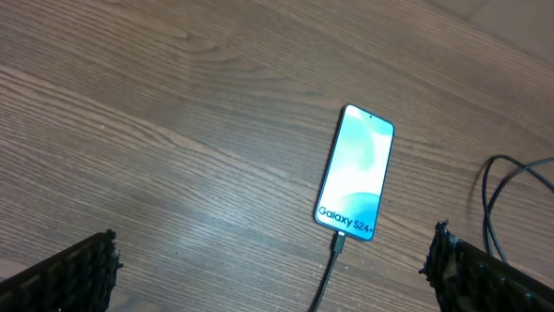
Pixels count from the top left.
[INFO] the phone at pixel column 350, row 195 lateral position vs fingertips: 4 in right
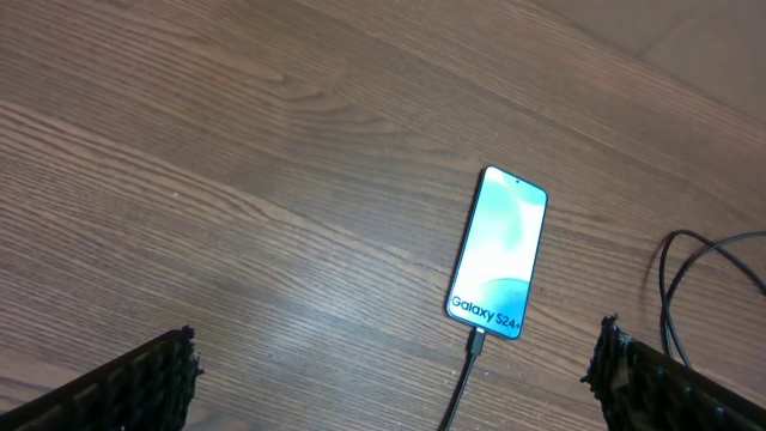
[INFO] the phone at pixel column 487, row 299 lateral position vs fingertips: 4 in right
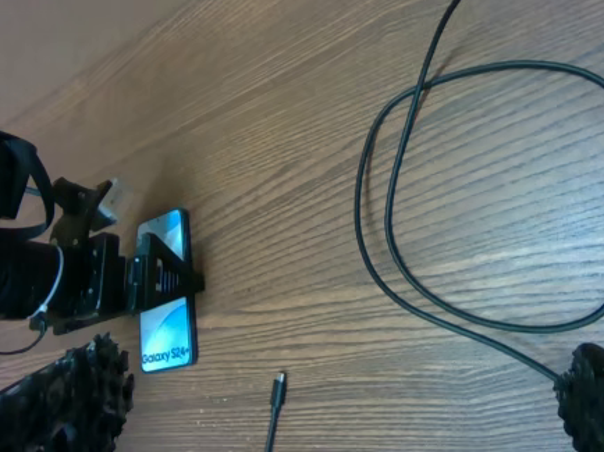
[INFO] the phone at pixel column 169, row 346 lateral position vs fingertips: 7 in left
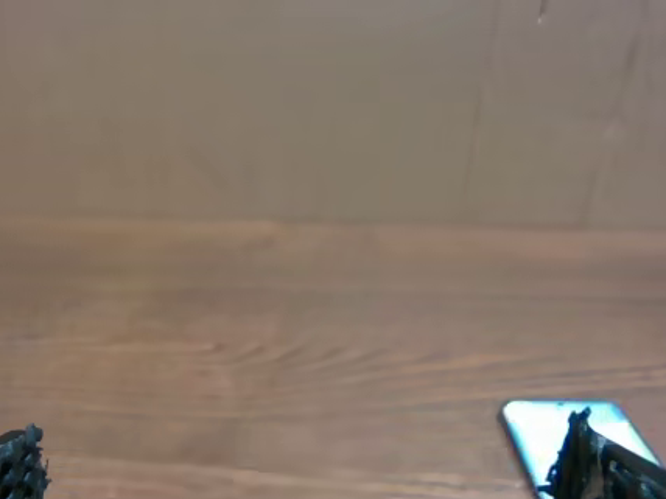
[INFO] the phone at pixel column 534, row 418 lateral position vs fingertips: 6 in right
